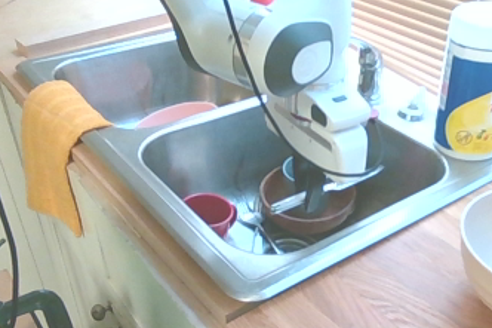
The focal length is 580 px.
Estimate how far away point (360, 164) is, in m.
0.756
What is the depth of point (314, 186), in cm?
85.2
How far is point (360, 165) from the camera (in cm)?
75.8
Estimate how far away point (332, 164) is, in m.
0.760
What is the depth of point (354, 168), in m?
0.753
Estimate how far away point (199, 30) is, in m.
0.670
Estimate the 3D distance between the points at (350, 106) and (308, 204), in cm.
19.5
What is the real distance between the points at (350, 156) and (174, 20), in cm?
26.9
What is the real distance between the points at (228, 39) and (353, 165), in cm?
22.5
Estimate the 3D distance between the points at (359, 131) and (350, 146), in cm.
2.3
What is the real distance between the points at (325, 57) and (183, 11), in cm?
16.8
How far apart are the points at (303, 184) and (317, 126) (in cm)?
14.6
